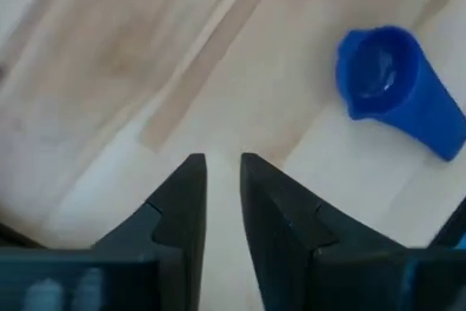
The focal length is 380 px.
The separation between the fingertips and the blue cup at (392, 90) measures 171mm.
